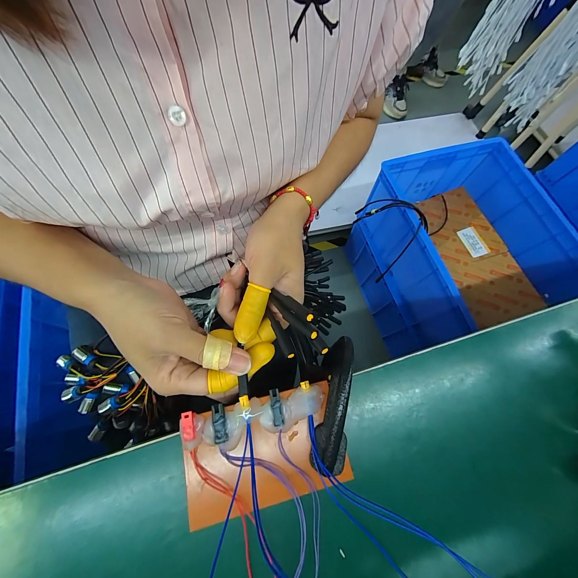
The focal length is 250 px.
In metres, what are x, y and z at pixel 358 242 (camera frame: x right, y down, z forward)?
(0.261, -0.174, 0.948)

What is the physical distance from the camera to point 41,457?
17.35 inches

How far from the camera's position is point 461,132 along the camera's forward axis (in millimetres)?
1220

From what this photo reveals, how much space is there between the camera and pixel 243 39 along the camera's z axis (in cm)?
16.3

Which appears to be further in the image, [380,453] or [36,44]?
[380,453]

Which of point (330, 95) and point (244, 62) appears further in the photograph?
point (330, 95)

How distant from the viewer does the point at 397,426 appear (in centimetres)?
20.9

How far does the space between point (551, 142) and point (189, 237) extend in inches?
54.16

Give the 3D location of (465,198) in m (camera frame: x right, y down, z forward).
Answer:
(0.572, -0.293, 0.815)

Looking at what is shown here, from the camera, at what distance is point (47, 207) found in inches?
7.49

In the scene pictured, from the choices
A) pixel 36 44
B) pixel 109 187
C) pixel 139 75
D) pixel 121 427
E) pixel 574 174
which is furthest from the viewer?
pixel 574 174

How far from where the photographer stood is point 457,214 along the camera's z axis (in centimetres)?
79.9

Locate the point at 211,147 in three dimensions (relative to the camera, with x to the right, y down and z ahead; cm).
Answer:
(-6.0, -10.9, 19.4)

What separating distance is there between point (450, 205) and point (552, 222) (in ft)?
0.828

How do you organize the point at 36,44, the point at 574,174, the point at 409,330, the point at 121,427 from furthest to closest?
the point at 574,174 → the point at 409,330 → the point at 121,427 → the point at 36,44

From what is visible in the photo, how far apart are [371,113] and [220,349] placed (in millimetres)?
345

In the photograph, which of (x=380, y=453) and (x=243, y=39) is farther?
(x=380, y=453)

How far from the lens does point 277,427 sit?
19.0cm

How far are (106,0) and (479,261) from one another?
2.951 feet

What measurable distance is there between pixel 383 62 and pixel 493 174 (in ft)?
2.478

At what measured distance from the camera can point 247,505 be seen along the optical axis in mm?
174

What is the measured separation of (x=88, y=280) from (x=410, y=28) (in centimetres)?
35.2

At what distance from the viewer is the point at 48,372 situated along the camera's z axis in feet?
1.656
